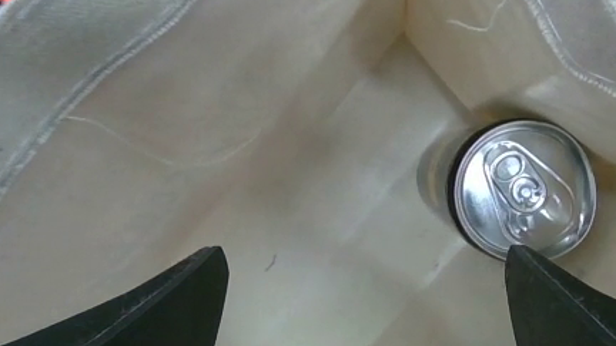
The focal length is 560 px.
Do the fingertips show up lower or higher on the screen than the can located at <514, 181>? In the image, the fingertips appear lower than the can located at <514, 181>.
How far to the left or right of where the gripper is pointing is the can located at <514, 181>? Should be 5.4 centimetres to the right.
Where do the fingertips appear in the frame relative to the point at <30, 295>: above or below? The fingertips appear above the point at <30, 295> in the frame.
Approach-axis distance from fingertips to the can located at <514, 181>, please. 5.4 centimetres forward.
